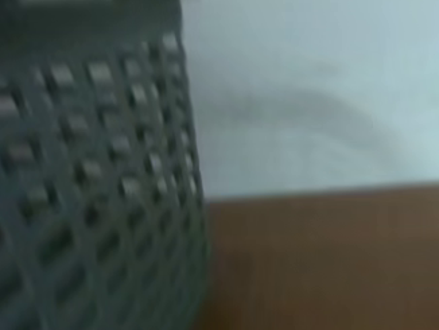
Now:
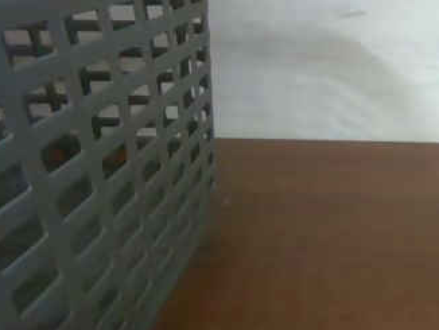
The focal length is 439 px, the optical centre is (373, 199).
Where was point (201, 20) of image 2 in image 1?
[182, 96]
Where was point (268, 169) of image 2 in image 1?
[259, 225]
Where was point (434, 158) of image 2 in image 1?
[420, 198]
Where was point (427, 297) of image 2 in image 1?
out of view
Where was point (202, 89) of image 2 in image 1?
[188, 159]
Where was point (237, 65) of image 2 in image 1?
[222, 128]
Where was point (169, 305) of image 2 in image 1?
out of view
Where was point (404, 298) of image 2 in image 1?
out of view
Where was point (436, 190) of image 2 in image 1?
[425, 231]
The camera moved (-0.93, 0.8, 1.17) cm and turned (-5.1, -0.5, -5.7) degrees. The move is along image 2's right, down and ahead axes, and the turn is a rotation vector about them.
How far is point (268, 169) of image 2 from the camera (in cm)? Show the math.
In image 1: (259, 225)
Lens distortion: small
Corrected for the turn = (259, 225) rotated by (5.1, 0.5, 5.7) degrees = (263, 175)
Shift in y = 175 - 169 = 6 px, too small to triangulate
Depth: about 55.0 cm
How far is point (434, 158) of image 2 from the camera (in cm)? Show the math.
In image 1: (420, 198)
Lens distortion: small
Corrected for the turn = (420, 198) rotated by (5.1, 0.5, 5.7) degrees = (426, 164)
Shift in x = 426 - 434 = -8 px, too small to triangulate
Depth: about 58.8 cm
